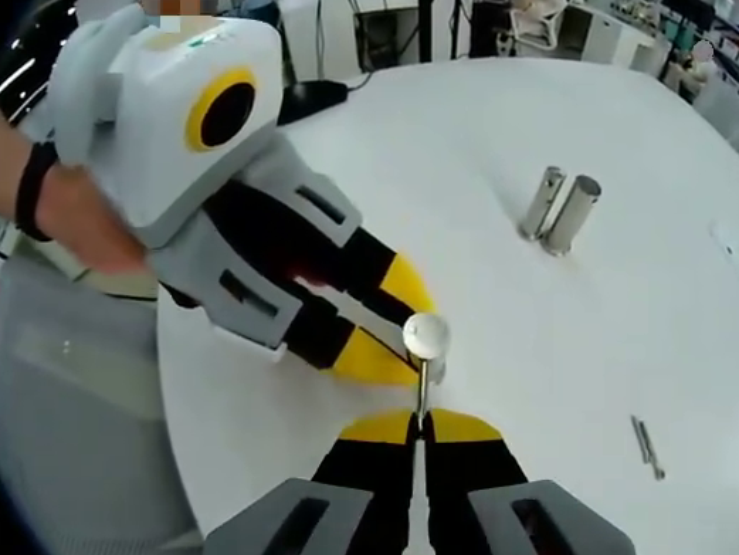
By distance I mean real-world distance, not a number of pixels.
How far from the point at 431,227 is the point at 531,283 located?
0.083 metres

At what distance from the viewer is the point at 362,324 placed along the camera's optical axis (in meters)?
0.188

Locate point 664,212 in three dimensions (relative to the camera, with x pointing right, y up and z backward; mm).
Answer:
(307, 72, -196)

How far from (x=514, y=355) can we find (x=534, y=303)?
0.132 feet

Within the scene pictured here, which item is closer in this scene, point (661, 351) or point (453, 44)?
point (661, 351)

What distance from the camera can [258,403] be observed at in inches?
6.69

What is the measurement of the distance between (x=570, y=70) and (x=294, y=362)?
0.657 m

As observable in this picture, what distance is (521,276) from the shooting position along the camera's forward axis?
0.616 feet

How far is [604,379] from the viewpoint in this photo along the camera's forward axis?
141mm

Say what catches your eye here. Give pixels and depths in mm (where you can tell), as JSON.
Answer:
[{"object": "loose cotter pin", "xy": [646, 446], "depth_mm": 108}, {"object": "thin cotter pin", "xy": [421, 389]}, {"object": "short metal pin", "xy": [427, 335], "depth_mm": 96}]

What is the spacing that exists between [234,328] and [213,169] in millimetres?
56

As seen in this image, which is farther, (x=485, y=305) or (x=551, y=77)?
(x=551, y=77)

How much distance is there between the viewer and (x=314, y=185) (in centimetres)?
12.7

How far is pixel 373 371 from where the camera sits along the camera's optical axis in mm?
121

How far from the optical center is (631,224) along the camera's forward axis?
0.639 ft

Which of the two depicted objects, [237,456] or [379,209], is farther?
[379,209]

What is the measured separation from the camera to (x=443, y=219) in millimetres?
221

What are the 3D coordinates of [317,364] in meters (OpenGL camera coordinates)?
(-0.022, -0.035, -0.119)
